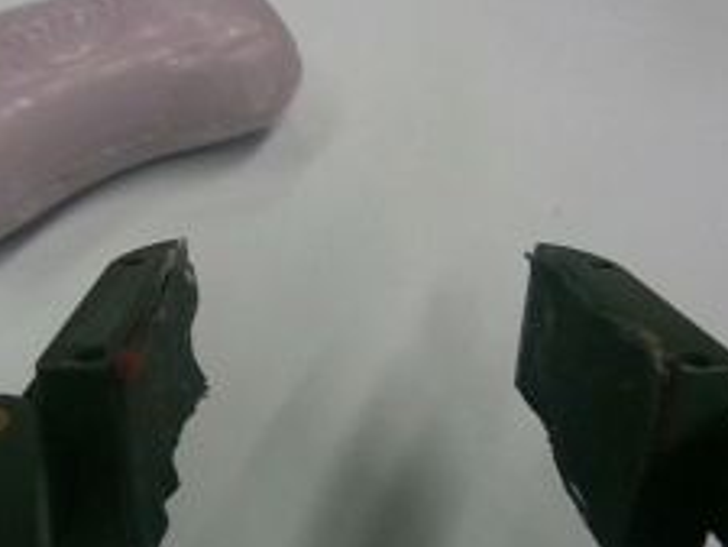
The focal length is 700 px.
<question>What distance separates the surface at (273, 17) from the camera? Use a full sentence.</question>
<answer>In camera coordinates, the surface at (273, 17) has a depth of 15.3 cm.</answer>
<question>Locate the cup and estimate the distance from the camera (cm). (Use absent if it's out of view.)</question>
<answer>absent</answer>
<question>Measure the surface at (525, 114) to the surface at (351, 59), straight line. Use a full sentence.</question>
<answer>The direct distance between the surface at (525, 114) and the surface at (351, 59) works out to 4.7 cm.</answer>
